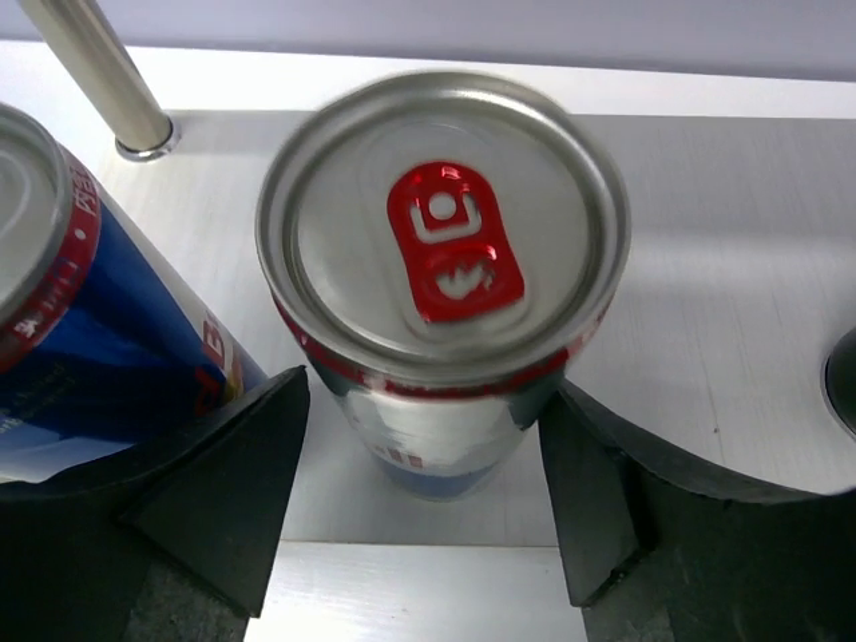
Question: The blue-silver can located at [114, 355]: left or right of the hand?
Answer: Left, that's it.

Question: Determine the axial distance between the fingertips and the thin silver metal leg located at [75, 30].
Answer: 12.6 cm more.

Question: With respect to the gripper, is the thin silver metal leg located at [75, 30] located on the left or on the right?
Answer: I'm going with left.

